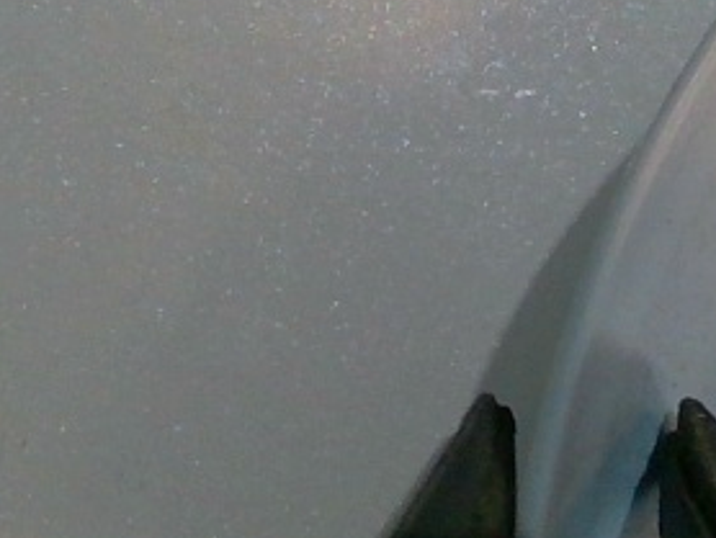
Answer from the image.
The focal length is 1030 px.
Assess if the spot at pixel (511, 199) is at a larger distance from the camera than the spot at pixel (477, 480).
yes
Depth to the finely speckled white bench at (55, 235), please. (in meters) Roughly is fine.
0.11
I need the actual distance from the finely speckled white bench at (55, 235) to the spot at pixel (534, 454), not the on-screen one. (in meters) Roughly is fine.
0.05
Tell me how far into the scene the spot at pixel (534, 454) sits, measured from the camera. (in meters) Roughly is fine.
0.10
